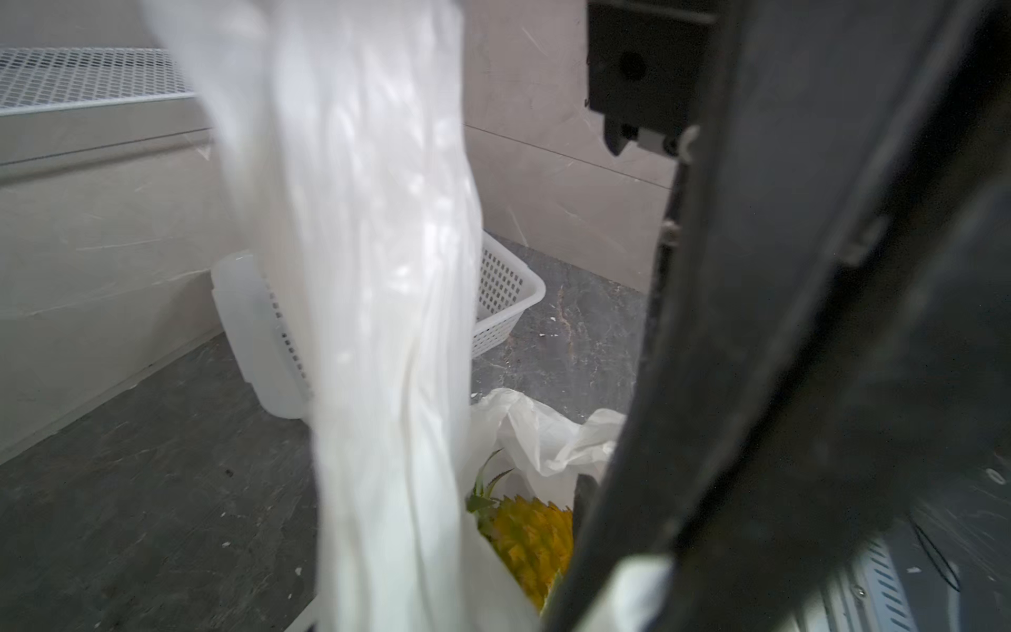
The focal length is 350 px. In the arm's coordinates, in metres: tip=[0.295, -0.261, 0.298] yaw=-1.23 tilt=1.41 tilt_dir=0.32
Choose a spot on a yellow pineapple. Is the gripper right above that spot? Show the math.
Yellow pineapple: at (524, 527)
Spot straight below the gripper: below the picture
Offset right in the picture ~ 0.002 m
Offset up in the picture ~ -0.013 m (measured in the arm's xy plane; from this camera angle, the point appears above the landing spot)
Picture right, in the arm's axes = (cos(yaw), sin(yaw)) = (cos(-1.23), sin(-1.23)) = (0.334, -0.942)
Picture up, in the arm's axes = (-sin(yaw), cos(yaw)) = (0.942, 0.334)
Move = offset right * picture right + offset up * picture up = 0.002 * (0.334, -0.942) + (-0.013) * (0.942, 0.334) = (-0.012, -0.006) m
New position = tip + move = (0.295, -0.261) + (-0.012, -0.006) = (0.283, -0.267) m
Length of the move = sqrt((-0.012)**2 + (-0.006)**2) = 0.013 m
Lined up (within 0.02 m)? 0.013 < 0.02, so yes
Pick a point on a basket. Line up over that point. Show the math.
Basket: at (511, 288)
Spot straight below the gripper: below the picture
Offset right in the picture ~ 0.029 m
Offset up in the picture ~ 0.380 m
Picture right, in the arm's axes = (cos(yaw), sin(yaw)) = (cos(-1.23), sin(-1.23)) = (0.334, -0.942)
Picture up, in the arm's axes = (-sin(yaw), cos(yaw)) = (0.942, 0.334)
Move = offset right * picture right + offset up * picture up = 0.029 * (0.334, -0.942) + 0.380 * (0.942, 0.334) = (0.368, 0.100) m
New position = tip + move = (0.295, -0.261) + (0.368, 0.100) = (0.663, -0.161) m
Length of the move = sqrt(0.368**2 + 0.100**2) = 0.381 m
Lined up before moving (within 0.02 m)? 0.381 >= 0.02, so no
